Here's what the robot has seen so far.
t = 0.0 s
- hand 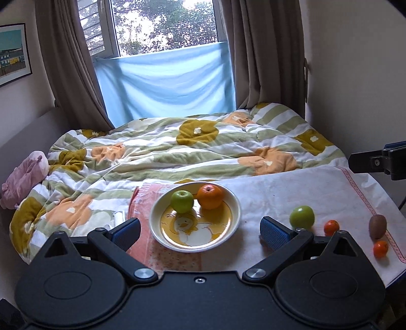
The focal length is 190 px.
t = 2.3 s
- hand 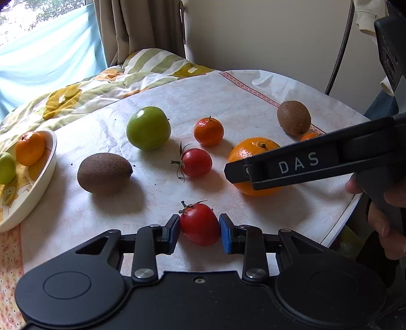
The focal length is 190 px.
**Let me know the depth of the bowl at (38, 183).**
6.3 in

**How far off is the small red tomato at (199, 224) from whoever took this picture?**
5.3 in

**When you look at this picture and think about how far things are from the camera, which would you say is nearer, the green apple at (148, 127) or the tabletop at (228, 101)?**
the green apple

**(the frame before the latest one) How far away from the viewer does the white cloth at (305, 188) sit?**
17.8 in

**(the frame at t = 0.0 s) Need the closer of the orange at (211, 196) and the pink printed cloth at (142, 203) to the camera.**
the orange

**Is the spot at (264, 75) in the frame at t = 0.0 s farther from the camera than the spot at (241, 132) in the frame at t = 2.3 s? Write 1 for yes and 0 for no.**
1

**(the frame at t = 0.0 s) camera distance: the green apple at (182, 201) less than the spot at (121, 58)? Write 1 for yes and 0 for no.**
1

